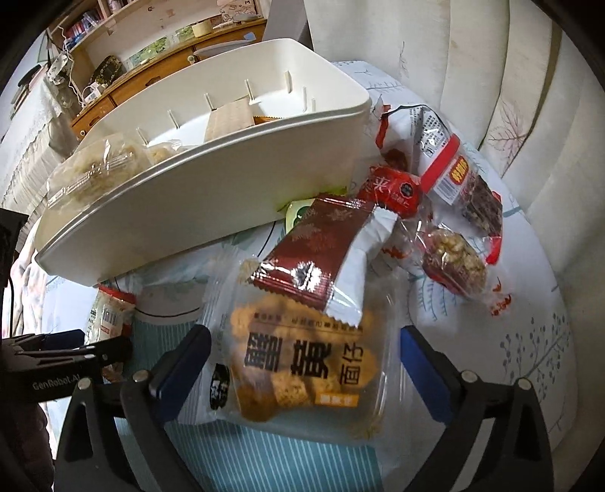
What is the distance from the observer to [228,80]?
0.229 meters

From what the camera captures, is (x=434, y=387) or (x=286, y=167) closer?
(x=434, y=387)

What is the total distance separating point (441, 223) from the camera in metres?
0.136

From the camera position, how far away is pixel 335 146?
0.373 feet

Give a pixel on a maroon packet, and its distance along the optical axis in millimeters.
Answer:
[321, 250], 100 millimeters

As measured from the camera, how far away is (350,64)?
1.022 ft

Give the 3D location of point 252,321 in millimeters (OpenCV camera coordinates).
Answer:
(-23, 27, 101)

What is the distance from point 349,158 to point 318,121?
0.120 ft

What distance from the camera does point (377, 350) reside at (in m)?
0.100

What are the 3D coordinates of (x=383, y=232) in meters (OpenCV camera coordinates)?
(0.043, -0.015, 0.118)

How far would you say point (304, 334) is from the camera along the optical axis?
0.315ft

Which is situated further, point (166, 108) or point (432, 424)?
point (166, 108)

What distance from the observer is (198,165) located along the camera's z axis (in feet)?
0.326

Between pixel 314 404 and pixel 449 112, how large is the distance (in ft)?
1.089

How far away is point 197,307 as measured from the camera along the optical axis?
0.153m

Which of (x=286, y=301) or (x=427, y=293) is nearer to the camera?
(x=286, y=301)

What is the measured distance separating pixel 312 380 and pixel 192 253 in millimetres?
137

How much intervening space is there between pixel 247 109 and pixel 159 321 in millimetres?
225

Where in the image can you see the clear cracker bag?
(303, 360)
